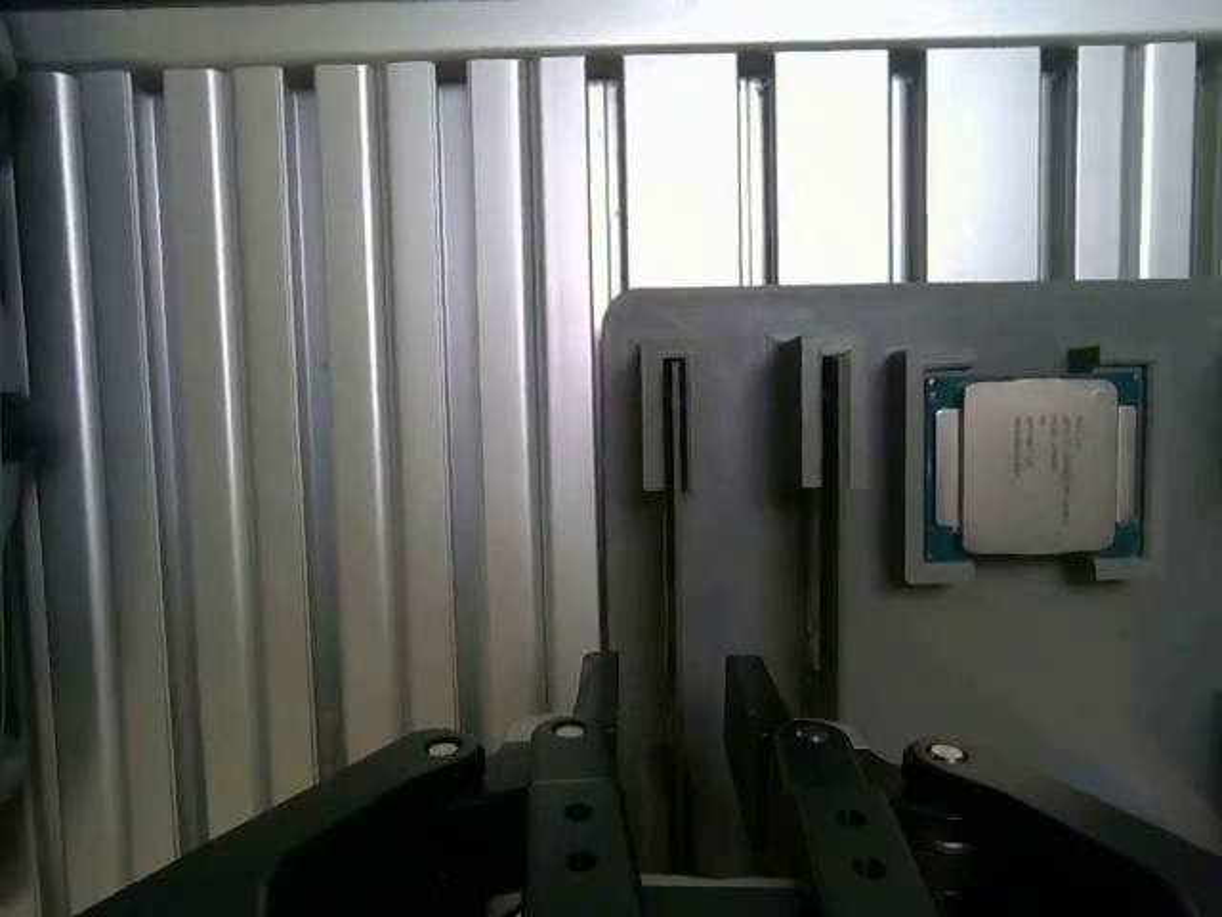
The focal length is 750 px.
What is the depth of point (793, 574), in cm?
19.5
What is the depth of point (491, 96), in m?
0.20
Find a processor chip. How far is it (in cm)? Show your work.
Position in the image: (1037, 438)
Opposite edges: (1037, 379), (1037, 554)
Apparent size = 554 − 379 = 175 px
Actual size ≈ 4.2 cm
Distance = focal length × actual size / apparent size = 750 × 4.2 / 175 = 18.0 cm
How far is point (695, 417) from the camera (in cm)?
19.3
